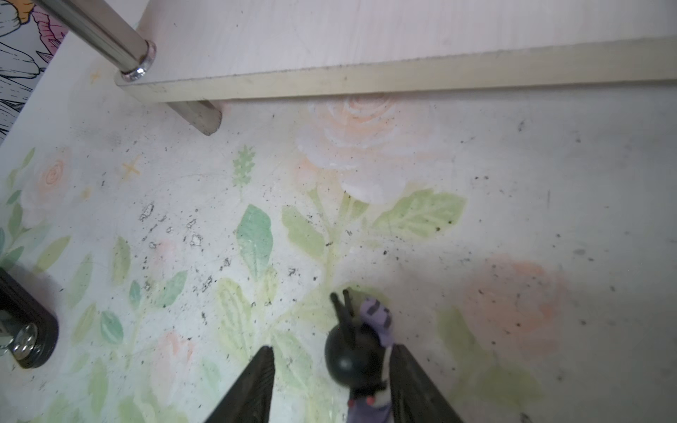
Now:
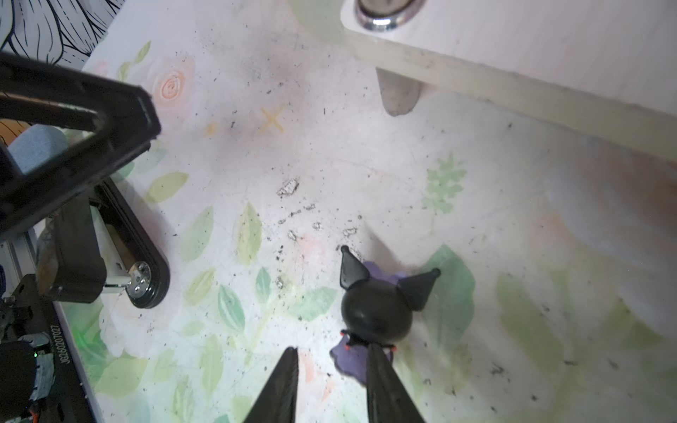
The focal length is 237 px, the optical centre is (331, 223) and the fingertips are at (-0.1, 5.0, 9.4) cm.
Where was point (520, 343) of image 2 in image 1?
[301, 246]
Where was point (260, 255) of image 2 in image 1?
[131, 272]
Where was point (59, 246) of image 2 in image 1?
out of view
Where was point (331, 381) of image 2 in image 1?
[191, 343]
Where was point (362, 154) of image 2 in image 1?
[193, 167]
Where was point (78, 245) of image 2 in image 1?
out of view
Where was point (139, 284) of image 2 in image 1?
[26, 343]
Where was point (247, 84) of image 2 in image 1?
[112, 151]
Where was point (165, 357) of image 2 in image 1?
[57, 404]
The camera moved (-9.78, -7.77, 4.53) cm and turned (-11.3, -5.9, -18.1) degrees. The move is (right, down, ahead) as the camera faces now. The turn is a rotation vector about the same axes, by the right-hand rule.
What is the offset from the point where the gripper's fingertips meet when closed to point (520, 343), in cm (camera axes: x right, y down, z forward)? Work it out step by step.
Same point in image 1: (301, 246)
Lens distortion: small
With the camera's turn undone = (301, 246) rotated by (11.3, 5.9, 18.1) degrees = (327, 193)
Shift in x = 327 − 520 = -193 px
Pixels from centre = 327 − 331 = -4 px
Depth = (focal length × move right − pixels from centre × move ahead) ÷ shift = (237 × (-9.78) − (-4) × 4.53) ÷ (-193) = (-2317.86 − (-18.12)) ÷ (-193) = -2299.74 ÷ (-193) = 11.9 cm
Right of the camera ≈ 9.5 cm
Down from the camera ≈ 5.6 cm
From the fingertips = (right, down, depth) − fingertips = (9.5, 5.6, 11.9) − (-0.1, 5.0, 9.4) = (9.6, 0.6, 2.5) cm
If I closed now, would that point be between the fingertips? no
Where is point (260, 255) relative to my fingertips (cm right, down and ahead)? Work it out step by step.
Same point in image 1: (131, 272)
Lens distortion: small
With the camera's turn undone = (131, 272) rotated by (11.3, 5.9, 18.1) degrees = (171, 168)
Shift in x = 171 − 260 = -89 px
Pixels from centre = 171 − 331 = -160 px
Depth = (focal length × move right − pixels from centre × move ahead) ÷ shift = (237 × (-9.78) − (-160) × 4.53) ÷ (-89) = (-2317.86 − (-724.8)) ÷ (-89) = -1593.06 ÷ (-89) = 17.9 cm
Right of the camera = (x − centre x) × depth ÷ focal length = (260 − 331) × 17.9 ÷ 237 = -5.4 cm
Down from the camera = (y − centre y) × depth ÷ focal length = (255 − 223) × 17.9 ÷ 237 = 2.4 cm
From the fingertips = (right, down, depth) − fingertips = (-5.4, 2.4, 17.9) − (-0.1, 5.0, 9.4) = (-5.3, -2.6, 8.5) cm
If I closed now, would that point be between the fingertips? no
